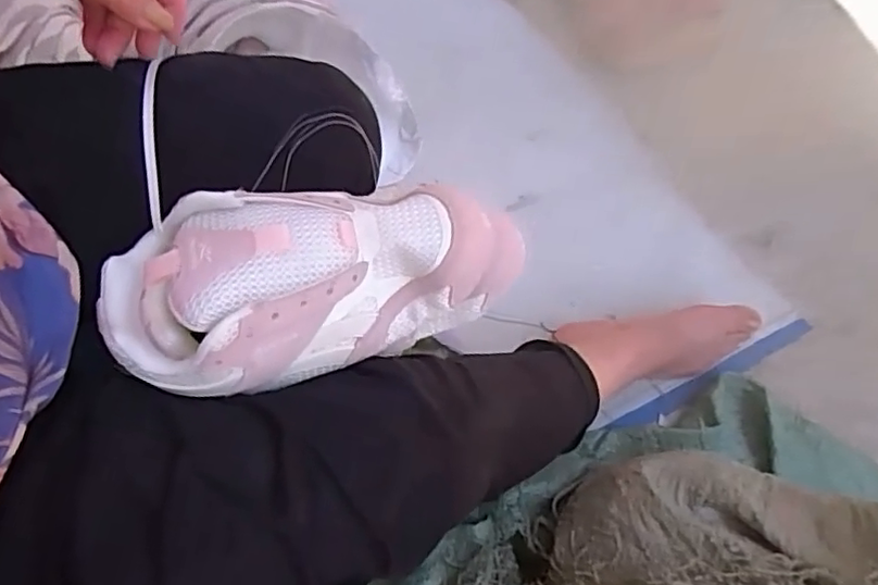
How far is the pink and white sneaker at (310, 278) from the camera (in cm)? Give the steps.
Edges: (100, 289), (518, 278)
True span across the line of sight ≈ 23.9 cm
Span in the image = sqrt((518 - 100)^2 + (289 - 278)^2) = 418 px
Focal length ≈ 650 px
Depth = focal length * true span / span in the image = 650 * 23.9 / 418 = 37.2 cm
